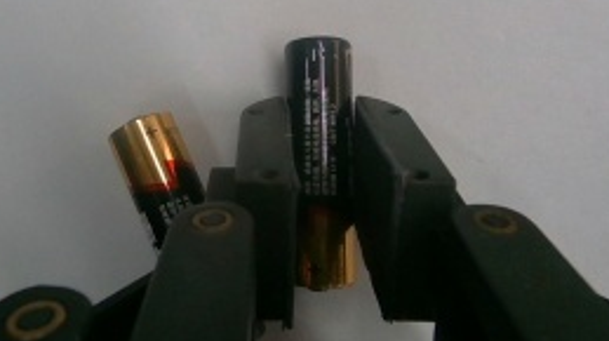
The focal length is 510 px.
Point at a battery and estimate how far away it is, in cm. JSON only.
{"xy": [146, 139], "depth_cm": 10.4}
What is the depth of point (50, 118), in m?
0.117
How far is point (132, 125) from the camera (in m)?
0.104
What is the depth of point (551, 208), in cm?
11.0
